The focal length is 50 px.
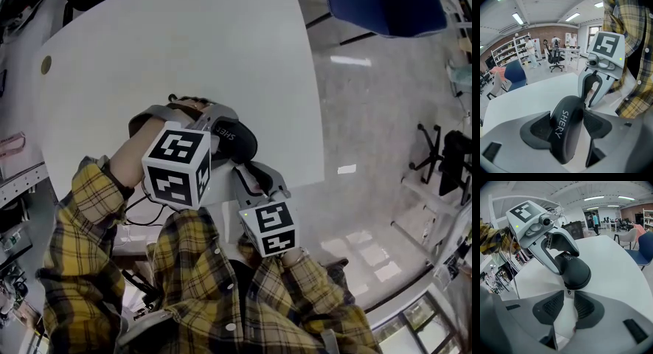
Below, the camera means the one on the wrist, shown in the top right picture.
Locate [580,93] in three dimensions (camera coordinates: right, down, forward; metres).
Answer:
(0.045, 0.021, 0.159)

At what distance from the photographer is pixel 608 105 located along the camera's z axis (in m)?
0.165

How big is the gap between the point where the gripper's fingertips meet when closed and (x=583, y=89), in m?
0.076

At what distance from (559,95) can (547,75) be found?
180.1 centimetres

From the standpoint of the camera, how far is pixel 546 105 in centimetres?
17.0

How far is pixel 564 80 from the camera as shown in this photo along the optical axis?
271 mm

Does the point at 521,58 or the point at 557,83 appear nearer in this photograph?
the point at 557,83

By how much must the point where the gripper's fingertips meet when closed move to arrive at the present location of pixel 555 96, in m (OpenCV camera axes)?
(-0.051, -0.012, 0.087)

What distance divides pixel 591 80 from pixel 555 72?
6.350ft

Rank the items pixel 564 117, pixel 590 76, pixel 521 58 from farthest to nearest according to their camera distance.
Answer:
pixel 521 58 > pixel 590 76 > pixel 564 117

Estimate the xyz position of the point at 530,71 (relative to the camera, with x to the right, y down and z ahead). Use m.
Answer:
(-1.707, -0.721, 2.112)

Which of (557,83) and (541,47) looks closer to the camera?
(557,83)

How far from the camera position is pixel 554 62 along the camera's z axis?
1.734m

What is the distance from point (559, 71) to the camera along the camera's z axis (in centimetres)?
200.8

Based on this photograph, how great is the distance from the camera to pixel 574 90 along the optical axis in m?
0.226

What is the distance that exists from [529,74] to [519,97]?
2286 mm

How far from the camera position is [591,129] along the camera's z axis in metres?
0.061

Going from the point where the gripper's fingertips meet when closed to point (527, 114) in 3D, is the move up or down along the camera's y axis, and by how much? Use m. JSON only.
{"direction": "down", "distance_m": 0.043}

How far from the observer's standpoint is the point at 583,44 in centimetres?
335.6

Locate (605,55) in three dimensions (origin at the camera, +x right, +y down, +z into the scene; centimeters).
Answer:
(8.6, -6.9, 8.8)

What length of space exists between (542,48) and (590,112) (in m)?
4.532

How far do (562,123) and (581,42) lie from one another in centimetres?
526.0

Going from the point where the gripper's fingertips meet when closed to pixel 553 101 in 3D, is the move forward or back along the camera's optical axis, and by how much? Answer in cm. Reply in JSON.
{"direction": "forward", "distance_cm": 7.2}

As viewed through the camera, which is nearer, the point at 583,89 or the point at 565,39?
the point at 583,89

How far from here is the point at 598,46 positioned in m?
0.093

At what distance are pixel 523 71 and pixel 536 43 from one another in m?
3.285

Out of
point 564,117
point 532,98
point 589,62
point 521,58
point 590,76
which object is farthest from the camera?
point 521,58
